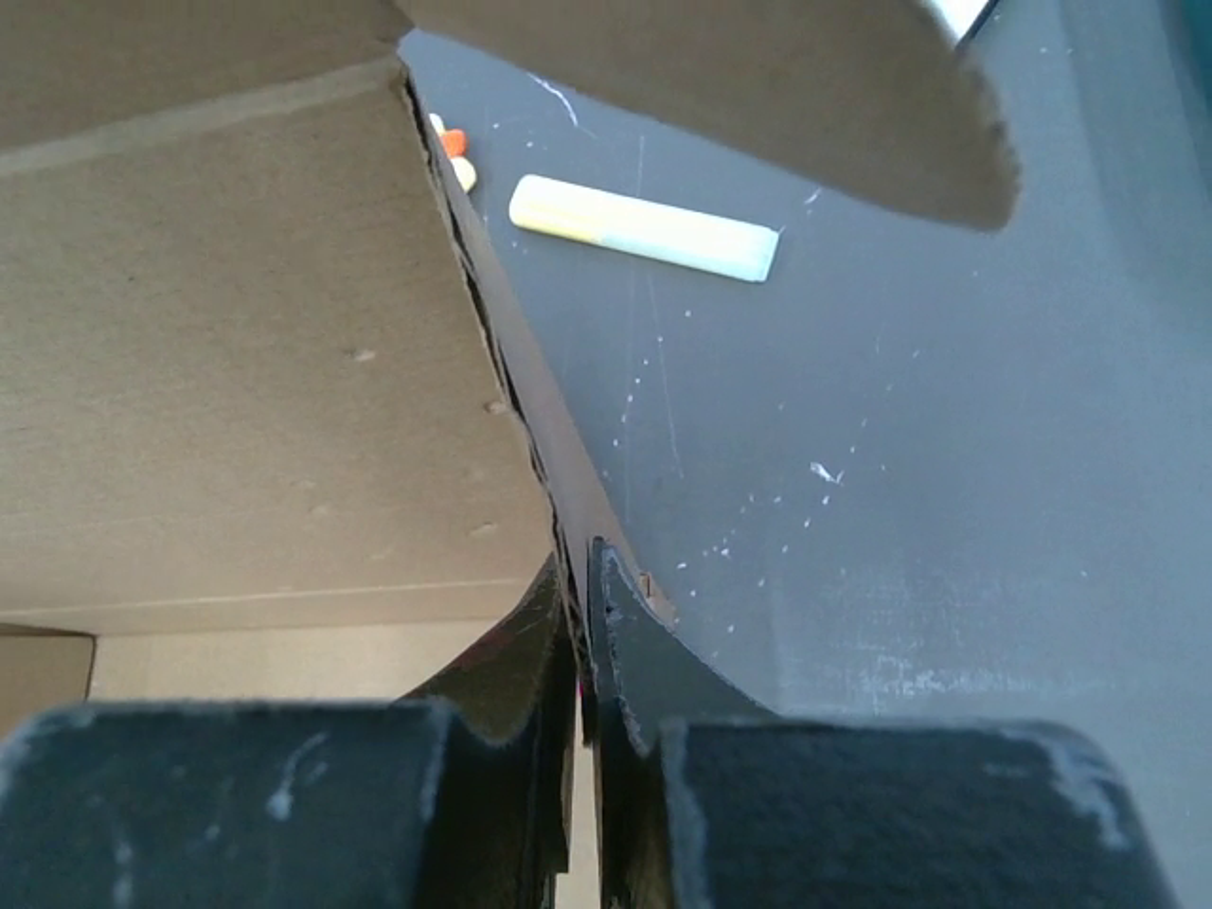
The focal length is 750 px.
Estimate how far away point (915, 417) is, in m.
0.29
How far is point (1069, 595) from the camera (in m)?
0.26
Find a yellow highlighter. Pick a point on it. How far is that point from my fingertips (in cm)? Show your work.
Where the fingertips would meet: pixel (587, 561), depth ~ 14.9 cm
Yellow highlighter: pixel (646, 228), depth ~ 31.4 cm
Forward = object depth - fingertip depth = 31.4 - 14.9 = 16.5 cm
Right of the fingertips ~ 2.1 cm
Down from the fingertips ~ -11.8 cm
Total distance = sqrt(forward**2 + right**2 + down**2) = sqrt(16.5**2 + 2.1**2 + (-11.8)**2) = 20.4 cm
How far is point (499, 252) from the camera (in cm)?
33.7
